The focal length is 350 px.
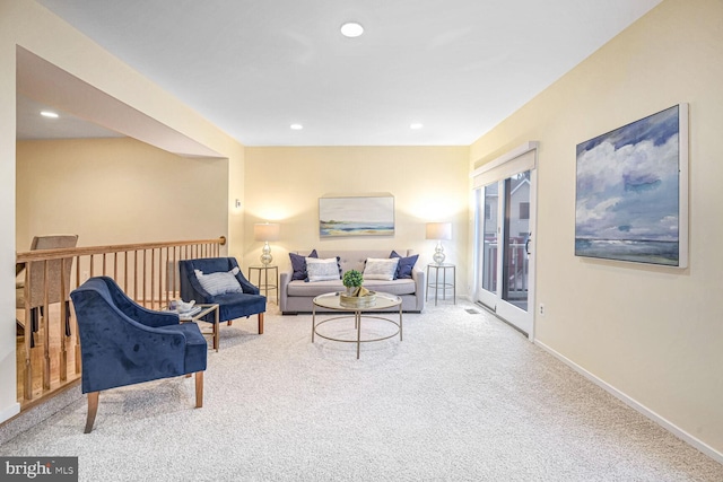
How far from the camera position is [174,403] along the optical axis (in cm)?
238

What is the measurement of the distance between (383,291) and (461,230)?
6.33ft

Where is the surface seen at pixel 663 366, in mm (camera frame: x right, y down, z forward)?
(1822, 756, 2127)

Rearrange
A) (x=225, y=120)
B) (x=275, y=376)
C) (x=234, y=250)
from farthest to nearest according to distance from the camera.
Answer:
1. (x=234, y=250)
2. (x=225, y=120)
3. (x=275, y=376)

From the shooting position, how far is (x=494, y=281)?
5.00m

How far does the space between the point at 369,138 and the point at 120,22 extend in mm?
3438

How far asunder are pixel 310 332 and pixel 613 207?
3.07m

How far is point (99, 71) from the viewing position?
8.89 ft

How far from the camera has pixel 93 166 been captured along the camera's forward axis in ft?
17.6

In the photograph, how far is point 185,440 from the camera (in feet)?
6.42

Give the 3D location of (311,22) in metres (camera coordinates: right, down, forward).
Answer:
(-0.34, -1.48, 2.38)

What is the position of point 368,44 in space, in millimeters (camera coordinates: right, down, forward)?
(55, -1481, 2658)

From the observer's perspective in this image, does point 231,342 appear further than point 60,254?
Yes

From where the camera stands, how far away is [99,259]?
5406 millimetres

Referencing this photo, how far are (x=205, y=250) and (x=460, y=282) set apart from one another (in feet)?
13.1

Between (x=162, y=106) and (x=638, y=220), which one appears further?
(x=162, y=106)

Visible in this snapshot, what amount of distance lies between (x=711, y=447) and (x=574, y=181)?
1955 mm

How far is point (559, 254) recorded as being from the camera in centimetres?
322

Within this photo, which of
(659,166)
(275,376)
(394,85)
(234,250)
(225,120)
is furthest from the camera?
(234,250)

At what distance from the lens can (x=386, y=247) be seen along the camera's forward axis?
5.82m

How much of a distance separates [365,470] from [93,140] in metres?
6.12

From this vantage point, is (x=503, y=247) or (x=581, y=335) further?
(x=503, y=247)

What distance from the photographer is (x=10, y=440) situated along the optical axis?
1.93 m
